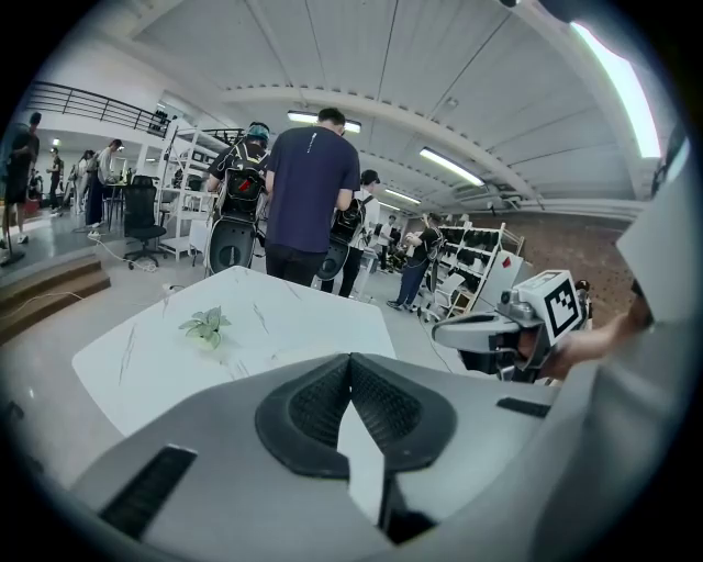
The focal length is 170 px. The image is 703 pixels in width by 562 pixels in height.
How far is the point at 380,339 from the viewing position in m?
0.527

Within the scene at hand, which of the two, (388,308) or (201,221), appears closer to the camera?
(201,221)

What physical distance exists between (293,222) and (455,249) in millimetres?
3803

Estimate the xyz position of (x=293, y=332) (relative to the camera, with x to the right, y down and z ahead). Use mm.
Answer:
(-158, 159, 438)

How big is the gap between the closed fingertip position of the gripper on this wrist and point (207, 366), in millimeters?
341

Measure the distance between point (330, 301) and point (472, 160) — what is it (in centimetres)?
334.1

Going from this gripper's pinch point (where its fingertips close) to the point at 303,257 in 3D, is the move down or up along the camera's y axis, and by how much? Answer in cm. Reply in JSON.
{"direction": "up", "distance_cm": 15.3}

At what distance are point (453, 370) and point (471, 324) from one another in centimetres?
204.0

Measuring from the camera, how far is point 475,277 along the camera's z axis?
2682mm

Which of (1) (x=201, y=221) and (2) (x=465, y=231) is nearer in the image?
(1) (x=201, y=221)

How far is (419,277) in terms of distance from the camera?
99.27 inches

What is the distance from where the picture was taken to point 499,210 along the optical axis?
112.56 inches

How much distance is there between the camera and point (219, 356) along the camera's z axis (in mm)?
275

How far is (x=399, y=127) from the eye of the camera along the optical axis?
214.8cm

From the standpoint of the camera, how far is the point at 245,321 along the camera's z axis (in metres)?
0.405

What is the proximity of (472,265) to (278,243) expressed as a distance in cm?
342.0

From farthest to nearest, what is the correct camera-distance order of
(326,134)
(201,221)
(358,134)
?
(358,134) → (201,221) → (326,134)

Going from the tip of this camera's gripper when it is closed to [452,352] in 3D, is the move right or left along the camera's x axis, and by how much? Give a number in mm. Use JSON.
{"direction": "right", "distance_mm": 1358}

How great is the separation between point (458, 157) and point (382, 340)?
3.428 m

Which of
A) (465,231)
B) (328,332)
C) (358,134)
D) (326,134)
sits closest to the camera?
(328,332)

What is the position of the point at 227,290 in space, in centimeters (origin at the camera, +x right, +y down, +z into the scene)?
(-42.5, 5.2, 50.0)

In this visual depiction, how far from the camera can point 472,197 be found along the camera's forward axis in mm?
3048

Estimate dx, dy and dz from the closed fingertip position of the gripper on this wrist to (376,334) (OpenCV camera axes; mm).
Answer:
(82, 150, 442)

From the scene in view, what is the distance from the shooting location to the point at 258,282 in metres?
0.632

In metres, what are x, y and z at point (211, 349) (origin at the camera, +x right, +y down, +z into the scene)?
(-0.280, 0.150, 0.260)

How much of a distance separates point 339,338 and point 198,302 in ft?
1.440

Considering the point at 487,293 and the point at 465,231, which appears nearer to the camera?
the point at 487,293
